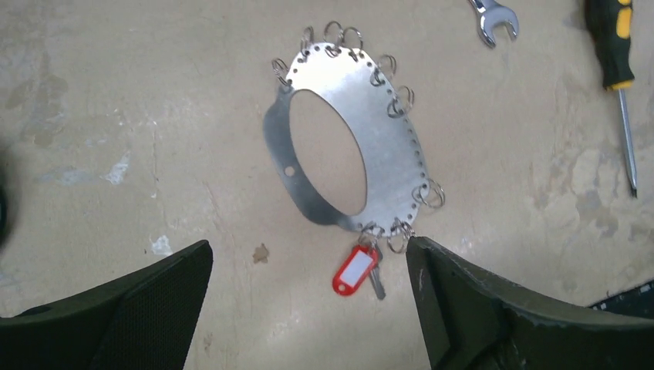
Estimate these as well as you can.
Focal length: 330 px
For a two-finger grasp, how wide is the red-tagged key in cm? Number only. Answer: 2.2
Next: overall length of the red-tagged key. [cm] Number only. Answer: 4.7
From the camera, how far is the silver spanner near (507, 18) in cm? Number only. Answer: 28.9
